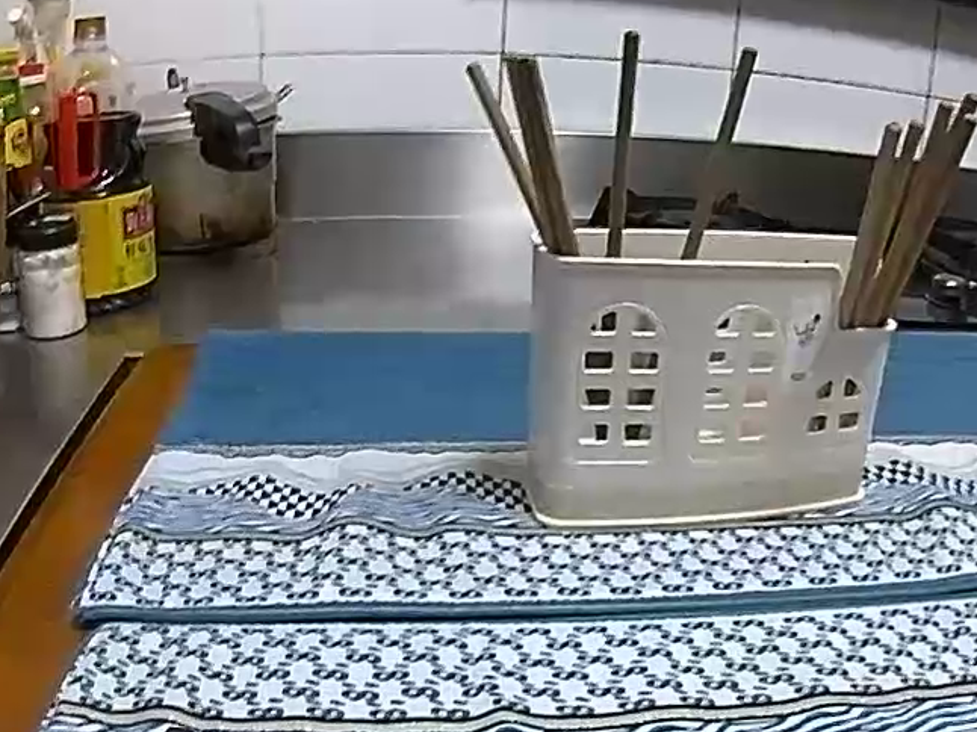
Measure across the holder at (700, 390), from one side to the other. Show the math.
Real size: about 15.7 cm
Edges: (710, 233), (710, 522)
Size in the image = 522 - 233 = 289 px
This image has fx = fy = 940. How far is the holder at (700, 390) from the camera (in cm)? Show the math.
Distance = focal length * real size / size in the image = 940 * 15.7 / 289 = 51.1 cm
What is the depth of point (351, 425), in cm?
57.5
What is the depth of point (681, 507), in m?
0.496
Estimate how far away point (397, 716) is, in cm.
35.6
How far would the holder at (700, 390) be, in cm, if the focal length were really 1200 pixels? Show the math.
Distance = focal length * real size / size in the image = 1200 * 15.7 / 289 = 65.2 cm
